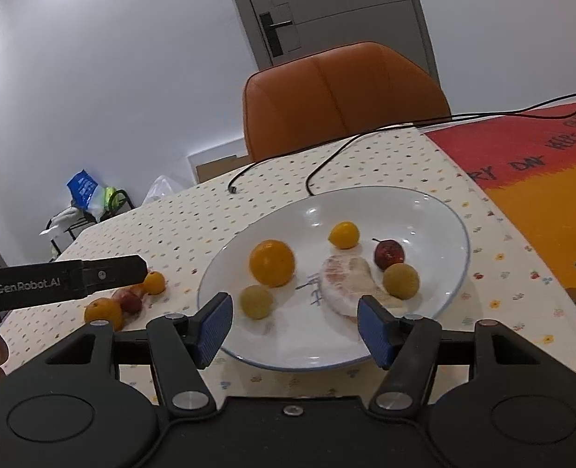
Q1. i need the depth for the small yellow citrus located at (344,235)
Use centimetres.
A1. 29.9 centimetres

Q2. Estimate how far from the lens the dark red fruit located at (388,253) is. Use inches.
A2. 10.0 inches

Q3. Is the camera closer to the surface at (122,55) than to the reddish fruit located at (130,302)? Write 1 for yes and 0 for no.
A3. 0

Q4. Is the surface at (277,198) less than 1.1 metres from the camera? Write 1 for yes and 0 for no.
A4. 1

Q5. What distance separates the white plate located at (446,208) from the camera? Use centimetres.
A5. 24.9 centimetres

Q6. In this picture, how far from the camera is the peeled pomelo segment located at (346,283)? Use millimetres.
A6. 241 millimetres

